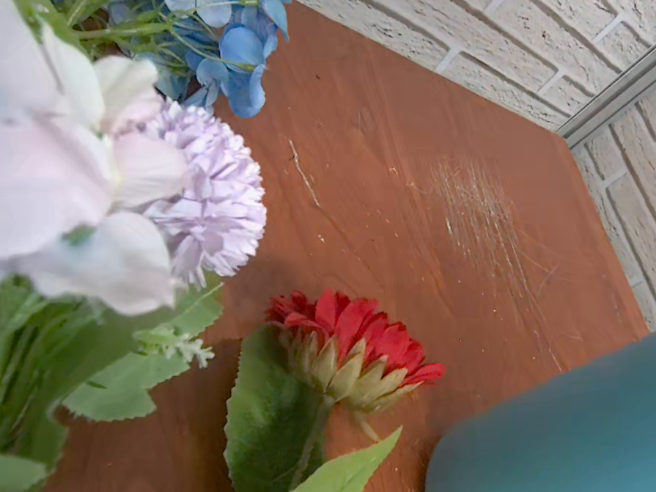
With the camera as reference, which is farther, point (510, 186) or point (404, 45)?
point (404, 45)

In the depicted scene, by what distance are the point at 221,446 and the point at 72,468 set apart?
5.8cm

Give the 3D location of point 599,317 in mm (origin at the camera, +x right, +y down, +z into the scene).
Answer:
(315, 77, 514)

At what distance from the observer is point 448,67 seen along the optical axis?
61.1cm

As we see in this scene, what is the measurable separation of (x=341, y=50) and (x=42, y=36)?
401mm

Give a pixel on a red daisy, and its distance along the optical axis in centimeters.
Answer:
(359,343), 23.7 centimeters

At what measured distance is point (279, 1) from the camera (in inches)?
11.41

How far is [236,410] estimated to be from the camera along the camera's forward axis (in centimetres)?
23.0

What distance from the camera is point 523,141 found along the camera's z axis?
618 millimetres

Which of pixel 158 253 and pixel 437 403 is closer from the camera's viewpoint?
pixel 158 253

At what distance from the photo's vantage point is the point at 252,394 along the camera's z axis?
0.798ft

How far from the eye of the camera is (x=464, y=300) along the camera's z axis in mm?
396

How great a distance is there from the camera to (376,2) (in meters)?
0.52

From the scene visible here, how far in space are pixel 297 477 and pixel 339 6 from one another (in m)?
0.43

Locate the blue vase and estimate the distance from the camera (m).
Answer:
[627, 458], 0.186 m

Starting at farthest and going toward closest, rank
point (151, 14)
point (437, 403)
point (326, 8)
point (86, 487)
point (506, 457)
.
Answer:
point (326, 8) → point (437, 403) → point (151, 14) → point (506, 457) → point (86, 487)

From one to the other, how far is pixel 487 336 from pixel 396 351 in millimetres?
180

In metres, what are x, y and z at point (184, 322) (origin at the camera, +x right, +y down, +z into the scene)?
(-0.050, 0.028, 0.197)

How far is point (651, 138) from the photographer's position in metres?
0.65
